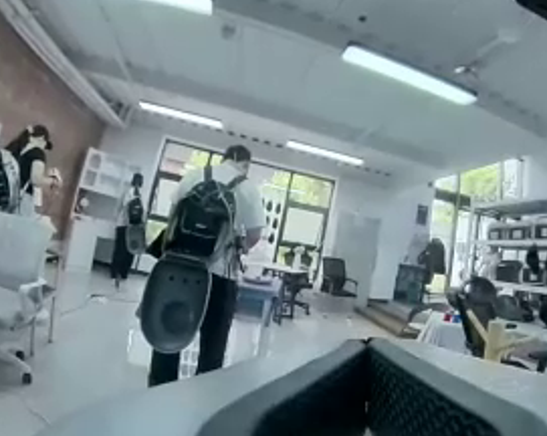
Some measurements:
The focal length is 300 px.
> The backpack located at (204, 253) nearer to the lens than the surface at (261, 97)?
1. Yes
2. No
1
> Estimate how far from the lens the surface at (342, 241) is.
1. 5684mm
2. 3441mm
1
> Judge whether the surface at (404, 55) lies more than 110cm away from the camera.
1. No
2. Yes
2
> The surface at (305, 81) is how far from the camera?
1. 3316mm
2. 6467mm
1
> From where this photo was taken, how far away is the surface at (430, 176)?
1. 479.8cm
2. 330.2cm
1
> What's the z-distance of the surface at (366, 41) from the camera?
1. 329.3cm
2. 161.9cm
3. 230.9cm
3
